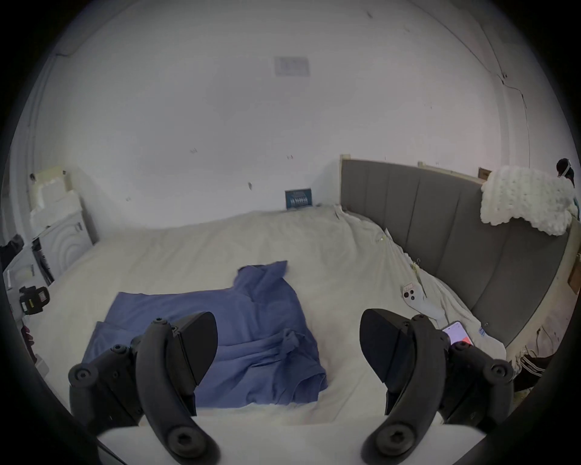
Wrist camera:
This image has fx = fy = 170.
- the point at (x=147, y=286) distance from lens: 45.0 cm
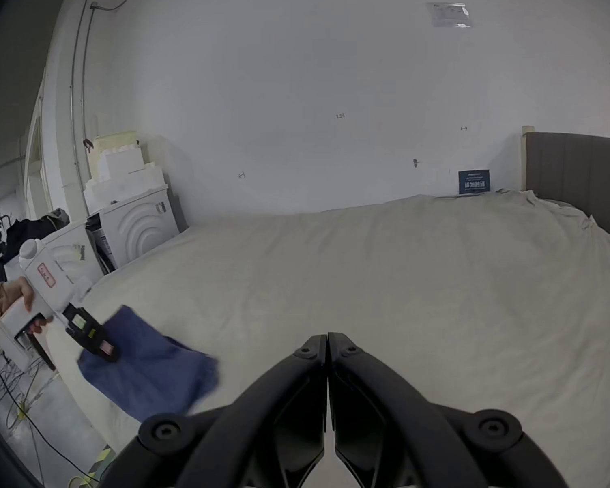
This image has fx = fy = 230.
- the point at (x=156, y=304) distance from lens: 59.2 cm
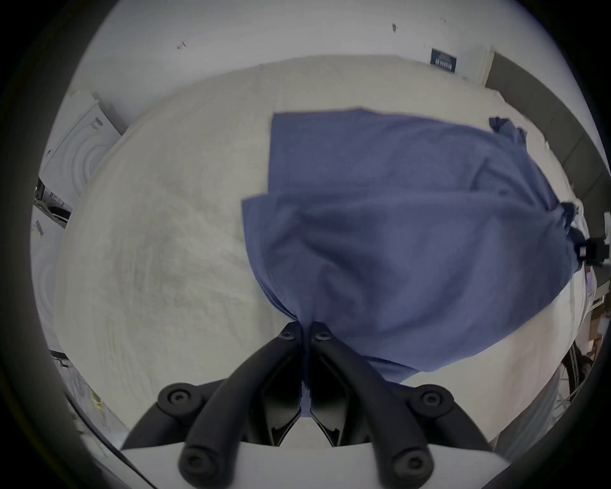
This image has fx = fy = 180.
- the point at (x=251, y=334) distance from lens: 12.9 cm
